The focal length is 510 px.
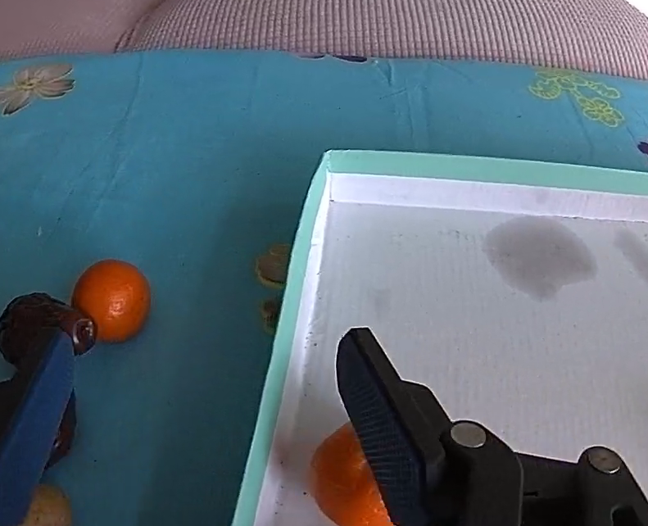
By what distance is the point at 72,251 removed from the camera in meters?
0.239

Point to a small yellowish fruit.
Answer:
[46, 519]

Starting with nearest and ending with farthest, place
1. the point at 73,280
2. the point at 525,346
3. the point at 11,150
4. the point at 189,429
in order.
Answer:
the point at 189,429
the point at 525,346
the point at 73,280
the point at 11,150

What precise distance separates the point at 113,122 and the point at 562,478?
32.7 centimetres

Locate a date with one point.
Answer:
[28,328]

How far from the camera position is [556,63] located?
0.383 m

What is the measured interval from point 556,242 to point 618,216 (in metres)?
0.049

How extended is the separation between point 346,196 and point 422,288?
0.208 feet

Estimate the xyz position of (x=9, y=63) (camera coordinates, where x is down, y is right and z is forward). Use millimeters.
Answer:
(-187, -289, 375)

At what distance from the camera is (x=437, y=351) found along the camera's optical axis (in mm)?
203

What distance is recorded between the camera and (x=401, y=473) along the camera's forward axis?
0.082 metres

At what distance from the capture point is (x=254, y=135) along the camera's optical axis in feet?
0.976

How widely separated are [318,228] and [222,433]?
97mm

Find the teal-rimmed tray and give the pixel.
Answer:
(261,431)

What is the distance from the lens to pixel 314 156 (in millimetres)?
286

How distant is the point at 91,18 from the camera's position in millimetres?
483

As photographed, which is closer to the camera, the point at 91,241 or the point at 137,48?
the point at 91,241

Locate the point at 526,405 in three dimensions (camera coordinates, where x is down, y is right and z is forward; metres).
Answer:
(0.058, 0.084, 0.186)

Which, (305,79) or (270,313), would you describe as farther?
(305,79)

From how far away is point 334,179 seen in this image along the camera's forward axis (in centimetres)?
24.6
